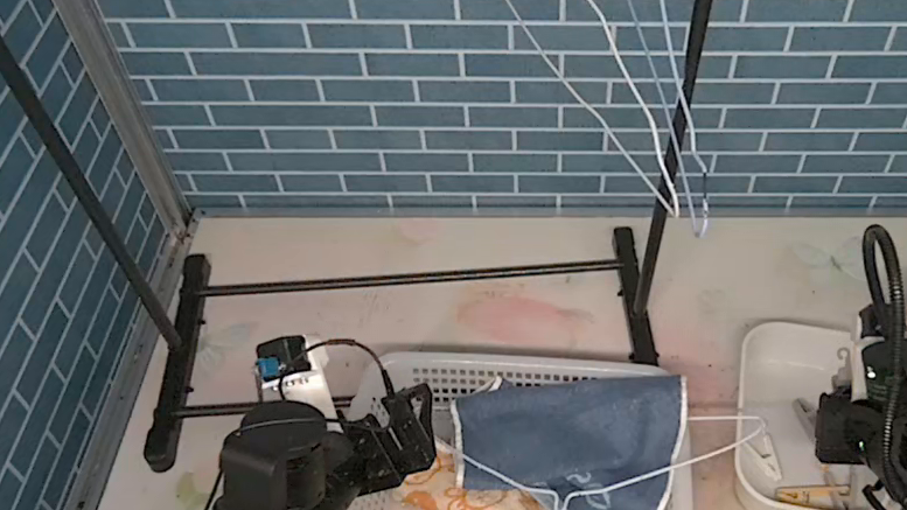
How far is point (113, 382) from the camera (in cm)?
111.0
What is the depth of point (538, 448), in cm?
90.0
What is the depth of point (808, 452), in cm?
98.9
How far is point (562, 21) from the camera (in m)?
1.03
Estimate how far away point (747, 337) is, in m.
1.02
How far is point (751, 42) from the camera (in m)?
1.06
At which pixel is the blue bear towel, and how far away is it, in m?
(606, 452), 0.894 m
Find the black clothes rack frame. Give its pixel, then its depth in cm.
(182, 299), 111.7 cm
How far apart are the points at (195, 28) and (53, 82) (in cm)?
17.0
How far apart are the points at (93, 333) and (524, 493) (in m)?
0.59
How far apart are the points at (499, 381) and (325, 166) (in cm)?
46.0
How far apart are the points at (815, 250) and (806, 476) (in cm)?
36.5
